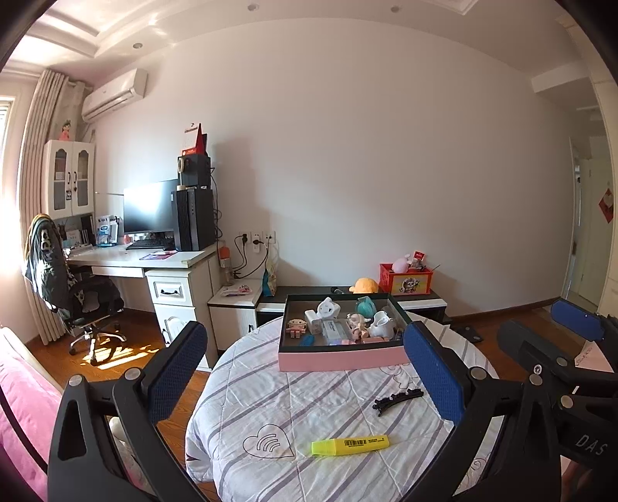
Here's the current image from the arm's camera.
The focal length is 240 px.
Question: Camera distance of the spot at pixel (395, 108)? Roughly is fine. Tell me briefly.
Answer: Maybe 140 cm.

Question: Depth to the spot at pixel (175, 385), please. Roughly is fine. Tell me briefly.
Answer: It's roughly 7 cm from the lens.

Question: Looking at this photo, what's the depth of the spot at pixel (260, 88)? Roughly is fine. Tell me briefly.
Answer: 139 cm or so.

Question: I want to know how far the spot at pixel (228, 136) is from the camera. Roughly is fine. Tell me briefly.
Answer: 147 cm, roughly.

Question: What is the distance between the camera and the spot at pixel (258, 124)? Roughly is fine. Tell me briefly.
Answer: Maybe 145 cm.

Question: If I drew a straight line from the spot at pixel (260, 88) to the spot at pixel (494, 345), how long would it be? Roughly is fine. Tell me briefly.
Answer: About 262 cm apart.

Question: Camera distance of the spot at pixel (235, 284)? Roughly is fine. Tell me briefly.
Answer: Its depth is about 156 cm.

Question: Camera-to-spot at pixel (494, 345) range? Roughly is fine. Tell me briefly.
Answer: Its depth is about 129 cm.

